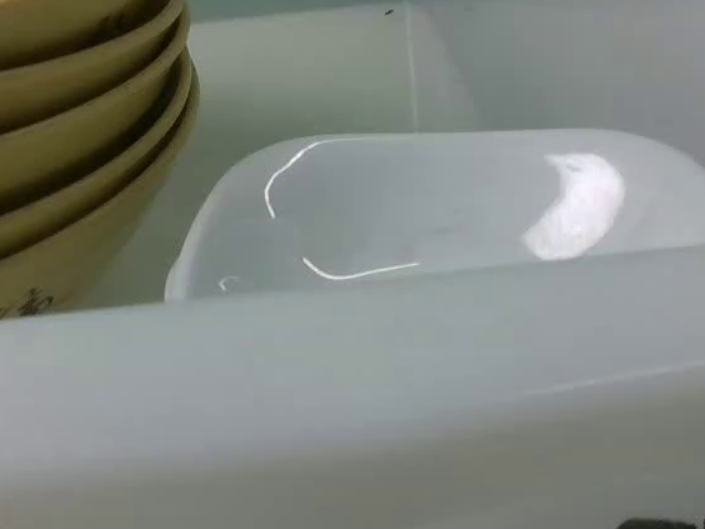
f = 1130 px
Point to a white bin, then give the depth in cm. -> (223,445), 11.7cm
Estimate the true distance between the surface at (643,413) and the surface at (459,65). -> 40.3cm
